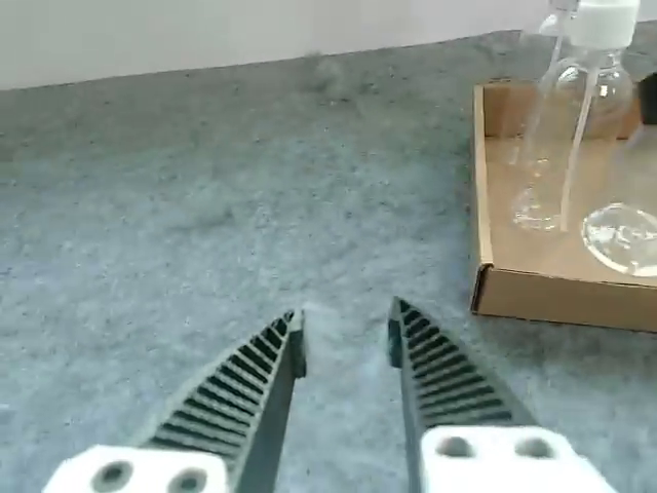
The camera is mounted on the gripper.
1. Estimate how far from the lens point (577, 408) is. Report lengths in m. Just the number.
0.209
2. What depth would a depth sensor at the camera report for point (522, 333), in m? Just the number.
0.234
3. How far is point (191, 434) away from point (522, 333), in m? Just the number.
0.194
